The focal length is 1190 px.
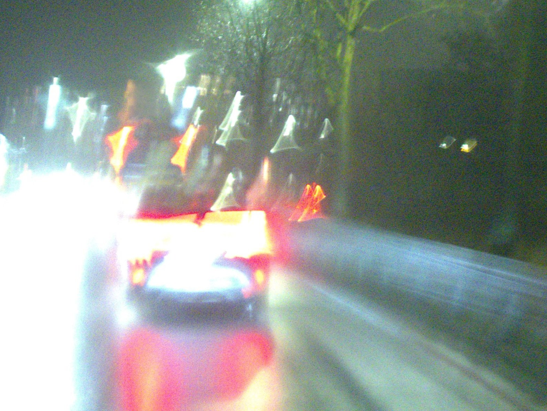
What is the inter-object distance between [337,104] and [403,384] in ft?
57.6

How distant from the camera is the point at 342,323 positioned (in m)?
13.4

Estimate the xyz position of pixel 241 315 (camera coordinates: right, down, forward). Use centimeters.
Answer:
(-35, 121, 1322)

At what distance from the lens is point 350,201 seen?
26.6m

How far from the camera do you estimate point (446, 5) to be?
25669mm

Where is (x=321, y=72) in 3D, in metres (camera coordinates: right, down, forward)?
(1.08, -2.94, 26.69)

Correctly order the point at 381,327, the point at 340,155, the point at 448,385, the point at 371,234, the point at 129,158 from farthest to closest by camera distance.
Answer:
the point at 371,234, the point at 129,158, the point at 340,155, the point at 381,327, the point at 448,385

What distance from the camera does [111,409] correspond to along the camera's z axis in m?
8.05

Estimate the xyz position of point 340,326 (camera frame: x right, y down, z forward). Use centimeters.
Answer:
(73, 132, 1304)

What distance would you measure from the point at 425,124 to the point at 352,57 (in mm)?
17018

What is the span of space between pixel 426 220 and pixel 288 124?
762cm

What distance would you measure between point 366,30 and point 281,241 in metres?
13.8

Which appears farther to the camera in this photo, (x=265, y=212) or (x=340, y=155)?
(x=340, y=155)

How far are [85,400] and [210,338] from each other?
463 cm

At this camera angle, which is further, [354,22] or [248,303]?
[354,22]

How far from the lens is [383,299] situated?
1566 centimetres

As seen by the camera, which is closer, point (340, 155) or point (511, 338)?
point (511, 338)

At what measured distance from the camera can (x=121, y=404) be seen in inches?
326

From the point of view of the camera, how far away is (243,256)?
521 inches

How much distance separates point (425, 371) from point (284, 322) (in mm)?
3489

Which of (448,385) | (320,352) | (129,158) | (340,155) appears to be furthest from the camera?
(129,158)

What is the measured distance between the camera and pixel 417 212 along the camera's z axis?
142 feet

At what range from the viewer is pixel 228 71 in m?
38.2
